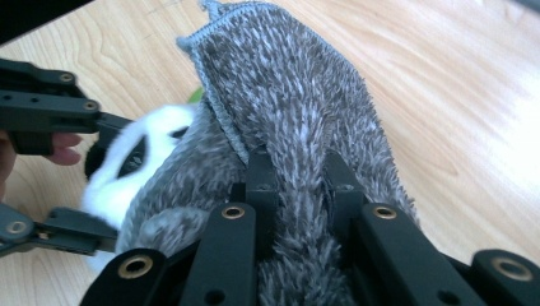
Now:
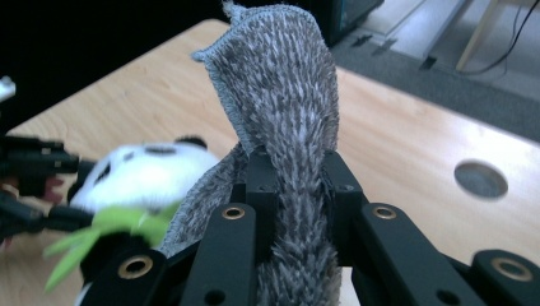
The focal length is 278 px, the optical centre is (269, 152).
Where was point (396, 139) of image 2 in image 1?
out of view
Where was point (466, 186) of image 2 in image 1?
out of view
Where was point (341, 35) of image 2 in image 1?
out of view
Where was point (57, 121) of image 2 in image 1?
[91, 26]
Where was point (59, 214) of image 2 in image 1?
[59, 227]
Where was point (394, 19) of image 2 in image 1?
out of view
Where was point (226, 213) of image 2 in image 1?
on the gripper
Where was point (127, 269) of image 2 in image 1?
on the gripper
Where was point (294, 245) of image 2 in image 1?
moved
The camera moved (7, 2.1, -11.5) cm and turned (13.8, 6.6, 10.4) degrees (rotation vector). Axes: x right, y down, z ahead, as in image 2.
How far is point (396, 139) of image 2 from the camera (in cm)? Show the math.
In image 1: out of view, so can't triangulate
Depth ≈ 33.9 cm
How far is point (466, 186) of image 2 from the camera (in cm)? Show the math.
In image 1: out of view, so can't triangulate
Depth ≈ 29.2 cm
